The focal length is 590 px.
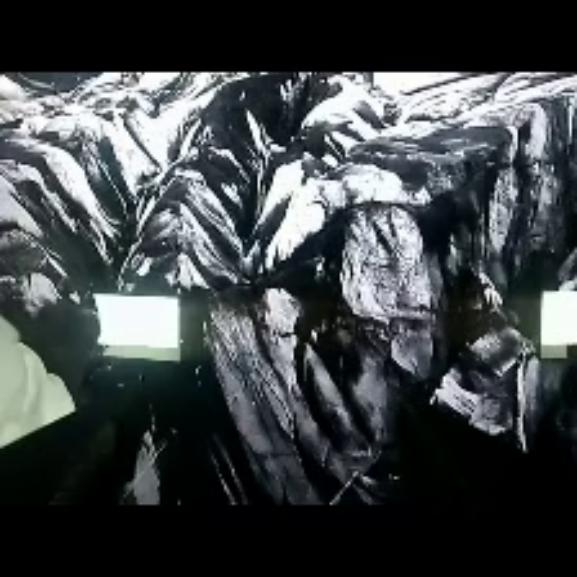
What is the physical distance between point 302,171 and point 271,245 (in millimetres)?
58

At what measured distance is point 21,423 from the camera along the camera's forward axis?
437mm

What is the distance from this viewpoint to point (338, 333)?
1.426 feet

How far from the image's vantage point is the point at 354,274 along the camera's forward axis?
0.428 metres

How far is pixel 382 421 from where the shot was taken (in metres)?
0.438

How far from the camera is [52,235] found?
44.5cm

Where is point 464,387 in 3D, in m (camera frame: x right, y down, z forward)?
(0.155, 0.049, 0.430)

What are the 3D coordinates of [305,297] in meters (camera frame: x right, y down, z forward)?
(0.040, -0.017, 0.434)

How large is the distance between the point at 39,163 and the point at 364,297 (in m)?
0.259

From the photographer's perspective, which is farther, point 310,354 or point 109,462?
point 310,354

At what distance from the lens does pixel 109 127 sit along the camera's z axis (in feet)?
1.421

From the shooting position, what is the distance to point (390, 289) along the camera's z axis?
1.402 ft

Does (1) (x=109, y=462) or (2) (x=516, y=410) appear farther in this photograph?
(2) (x=516, y=410)

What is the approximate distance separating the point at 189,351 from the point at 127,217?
0.110m

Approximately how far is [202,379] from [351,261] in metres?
0.142

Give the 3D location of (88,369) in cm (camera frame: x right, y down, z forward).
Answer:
(-12.5, 3.8, 45.6)

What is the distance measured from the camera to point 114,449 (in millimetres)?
140

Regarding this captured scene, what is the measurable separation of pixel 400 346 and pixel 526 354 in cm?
8.8

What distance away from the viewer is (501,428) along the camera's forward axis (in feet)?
1.413

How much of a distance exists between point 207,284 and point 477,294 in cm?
19.5
